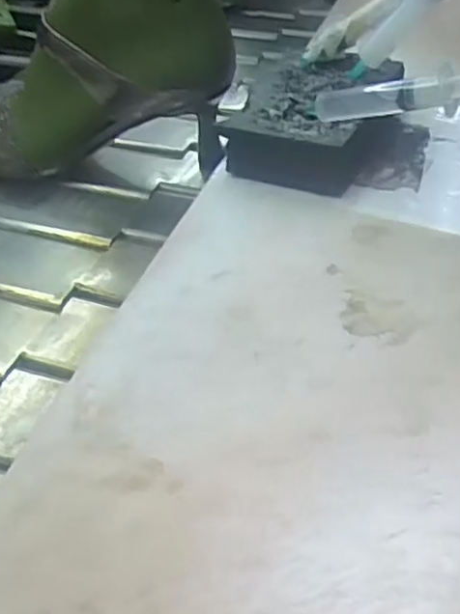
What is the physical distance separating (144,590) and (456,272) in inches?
8.66

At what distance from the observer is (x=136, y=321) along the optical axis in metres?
0.33

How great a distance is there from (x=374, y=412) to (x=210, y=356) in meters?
0.08

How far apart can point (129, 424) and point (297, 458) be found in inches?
2.83

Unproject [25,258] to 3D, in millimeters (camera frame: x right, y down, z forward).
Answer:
(-139, -33, 464)

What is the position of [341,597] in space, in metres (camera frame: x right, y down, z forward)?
(0.039, 0.100, 0.224)

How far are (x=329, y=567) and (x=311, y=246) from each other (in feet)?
0.60

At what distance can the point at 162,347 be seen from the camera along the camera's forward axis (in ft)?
1.03

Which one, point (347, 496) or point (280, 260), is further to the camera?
point (280, 260)

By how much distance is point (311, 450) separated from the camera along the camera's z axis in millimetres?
268

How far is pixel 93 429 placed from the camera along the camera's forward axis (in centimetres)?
28.0

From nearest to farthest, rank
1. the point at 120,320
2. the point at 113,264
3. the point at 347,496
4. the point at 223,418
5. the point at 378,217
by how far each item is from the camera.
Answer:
the point at 347,496, the point at 223,418, the point at 120,320, the point at 378,217, the point at 113,264

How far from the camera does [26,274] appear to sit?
0.45 meters

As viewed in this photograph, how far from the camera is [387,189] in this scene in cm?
40.6

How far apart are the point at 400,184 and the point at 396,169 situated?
16 millimetres

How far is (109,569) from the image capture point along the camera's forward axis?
0.771ft

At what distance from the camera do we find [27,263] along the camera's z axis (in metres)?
0.46

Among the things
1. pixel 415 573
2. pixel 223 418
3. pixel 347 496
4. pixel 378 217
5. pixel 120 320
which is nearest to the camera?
pixel 415 573

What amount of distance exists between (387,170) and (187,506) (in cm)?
25.7

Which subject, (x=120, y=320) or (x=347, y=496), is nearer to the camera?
(x=347, y=496)

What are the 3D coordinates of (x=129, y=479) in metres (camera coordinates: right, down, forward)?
(-0.040, 0.068, 0.261)

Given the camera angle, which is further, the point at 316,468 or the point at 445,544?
the point at 316,468

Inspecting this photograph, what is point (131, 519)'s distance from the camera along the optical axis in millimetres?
248
